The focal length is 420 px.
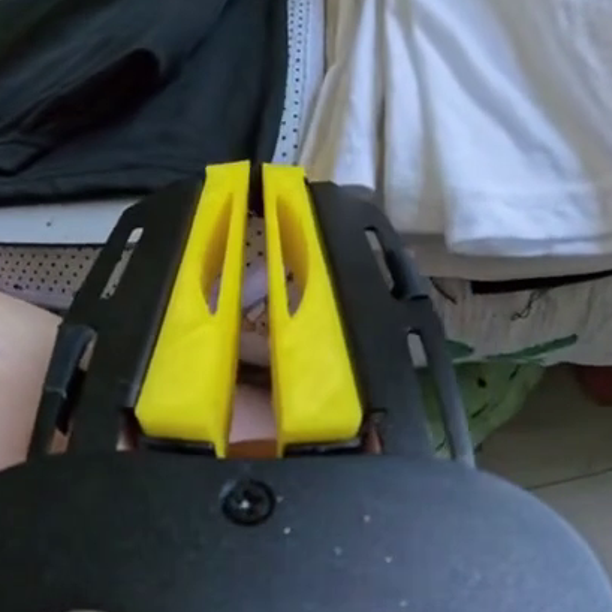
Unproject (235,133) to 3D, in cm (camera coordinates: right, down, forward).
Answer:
(-4.0, -9.6, 22.3)

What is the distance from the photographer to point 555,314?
24.1 centimetres

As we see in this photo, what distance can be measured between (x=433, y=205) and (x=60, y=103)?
0.823 ft

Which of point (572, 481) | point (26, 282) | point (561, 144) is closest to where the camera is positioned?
point (561, 144)

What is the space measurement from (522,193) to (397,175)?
2.11 inches

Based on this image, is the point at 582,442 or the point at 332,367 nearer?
the point at 332,367

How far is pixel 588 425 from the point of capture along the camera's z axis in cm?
71.7

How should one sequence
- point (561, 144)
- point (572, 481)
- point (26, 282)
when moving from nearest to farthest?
point (561, 144), point (26, 282), point (572, 481)

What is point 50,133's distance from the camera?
0.244m

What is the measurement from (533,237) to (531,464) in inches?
29.27

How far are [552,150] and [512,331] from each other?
0.135m

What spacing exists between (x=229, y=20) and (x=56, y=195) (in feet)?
0.606

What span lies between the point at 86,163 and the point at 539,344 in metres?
0.316

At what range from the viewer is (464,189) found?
15.6 cm

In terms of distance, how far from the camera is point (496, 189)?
151mm

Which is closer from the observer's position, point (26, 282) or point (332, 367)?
point (332, 367)

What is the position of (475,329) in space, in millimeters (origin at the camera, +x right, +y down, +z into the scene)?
(104, 18, 257)

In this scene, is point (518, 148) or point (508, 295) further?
point (508, 295)

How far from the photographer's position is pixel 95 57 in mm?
263

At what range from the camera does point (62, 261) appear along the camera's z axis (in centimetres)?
20.7

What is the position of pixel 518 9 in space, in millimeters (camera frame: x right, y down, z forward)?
(105, -128, 151)

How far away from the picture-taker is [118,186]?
212mm

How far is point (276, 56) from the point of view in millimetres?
229
